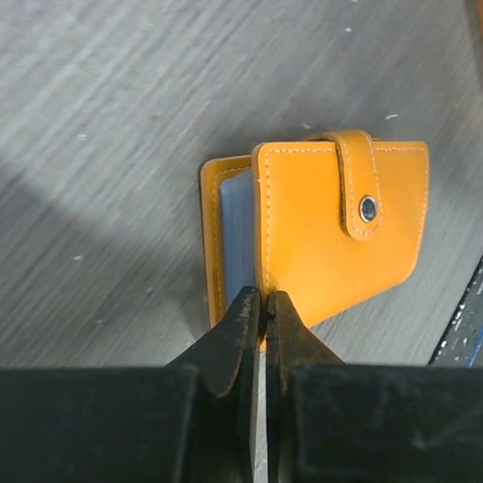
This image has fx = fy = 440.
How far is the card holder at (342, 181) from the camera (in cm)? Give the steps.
Real span ≈ 6.9 cm
Opposite edges: (312, 136), (322, 320)
Apparent span = √((322 − 312)² + (320 − 136)²) = 184 px
Depth = focal length × real span ÷ apparent span = 440 × 6.9 ÷ 184 = 16.5 cm
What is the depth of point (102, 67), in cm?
11.3
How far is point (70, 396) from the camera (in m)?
0.032
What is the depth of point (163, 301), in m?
0.143
